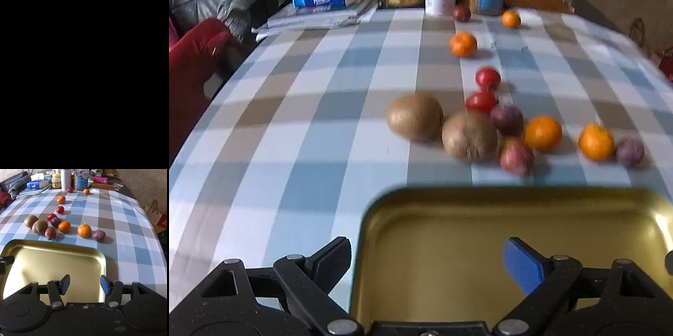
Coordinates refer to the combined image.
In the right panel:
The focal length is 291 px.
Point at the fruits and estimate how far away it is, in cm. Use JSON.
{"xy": [468, 140], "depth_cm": 26.1}
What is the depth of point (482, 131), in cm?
26.2
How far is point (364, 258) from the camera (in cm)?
21.5
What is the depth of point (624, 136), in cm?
32.2
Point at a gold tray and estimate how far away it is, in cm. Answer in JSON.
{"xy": [505, 204], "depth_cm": 24.7}
